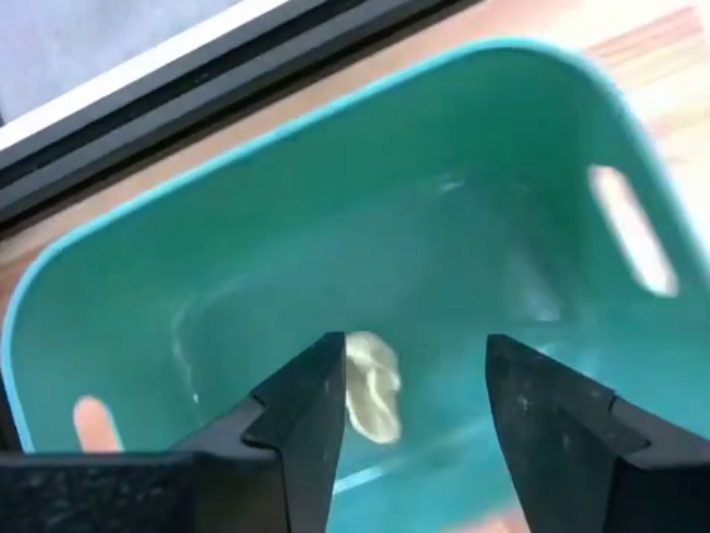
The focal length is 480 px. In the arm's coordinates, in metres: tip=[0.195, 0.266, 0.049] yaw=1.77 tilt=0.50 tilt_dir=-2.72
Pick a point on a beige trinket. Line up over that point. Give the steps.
Beige trinket: at (370, 388)
Spot straight below the gripper: (423, 349)
Gap right in the image ≈ -0.018 m
Gap up in the image ≈ -0.013 m
Image right, in the arm's axes = (cos(yaw), sin(yaw)) = (cos(1.77), sin(1.77)) = (-0.198, 0.980)
Image up, in the arm's axes = (-sin(yaw), cos(yaw)) = (-0.980, -0.198)
Move = gap right × image right + gap up × image up = -0.018 × (-0.198, 0.980) + (-0.013) × (-0.980, -0.198) = (0.016, -0.015) m
Goal = tip + move = (0.195, 0.266) + (0.016, -0.015) = (0.211, 0.251) m
Distance to move = √(0.016² + (-0.015)²) = 0.022 m
Lined up to begin with (within 0.02 m)? 0.022 ≥ 0.02, so no
